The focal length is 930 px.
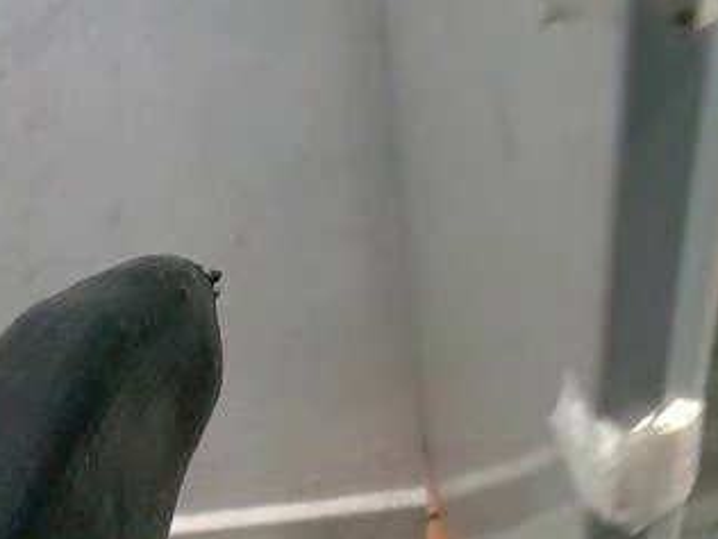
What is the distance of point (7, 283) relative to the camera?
2.408ft

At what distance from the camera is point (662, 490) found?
0.240 meters

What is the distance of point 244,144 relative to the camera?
66.7 centimetres

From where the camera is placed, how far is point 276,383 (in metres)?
0.817

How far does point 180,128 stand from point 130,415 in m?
0.601

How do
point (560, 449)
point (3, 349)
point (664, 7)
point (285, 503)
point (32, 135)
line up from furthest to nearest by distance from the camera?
point (285, 503), point (32, 135), point (560, 449), point (664, 7), point (3, 349)

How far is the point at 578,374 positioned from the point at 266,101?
0.454 meters

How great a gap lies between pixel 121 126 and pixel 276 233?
13.8 centimetres

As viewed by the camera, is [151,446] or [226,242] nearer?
[151,446]

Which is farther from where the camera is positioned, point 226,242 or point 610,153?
point 226,242

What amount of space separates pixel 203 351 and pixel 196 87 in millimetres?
564

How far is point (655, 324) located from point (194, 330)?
14.2cm

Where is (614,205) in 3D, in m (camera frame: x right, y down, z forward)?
(0.053, -0.013, 0.187)

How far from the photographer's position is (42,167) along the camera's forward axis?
67.3cm

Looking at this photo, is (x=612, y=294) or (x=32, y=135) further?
(x=32, y=135)

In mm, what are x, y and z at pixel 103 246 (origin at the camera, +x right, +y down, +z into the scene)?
(-191, -17, 717)

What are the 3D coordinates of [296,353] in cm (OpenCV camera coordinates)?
(-5.2, 7.2, 79.6)

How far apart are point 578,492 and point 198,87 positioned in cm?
46.0

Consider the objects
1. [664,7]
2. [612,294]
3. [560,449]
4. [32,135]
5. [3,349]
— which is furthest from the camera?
[32,135]

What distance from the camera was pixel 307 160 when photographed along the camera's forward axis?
2.221ft

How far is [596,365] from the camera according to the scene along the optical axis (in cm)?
21.8

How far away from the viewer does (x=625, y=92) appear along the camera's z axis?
0.170 meters

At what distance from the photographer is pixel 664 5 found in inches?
6.20
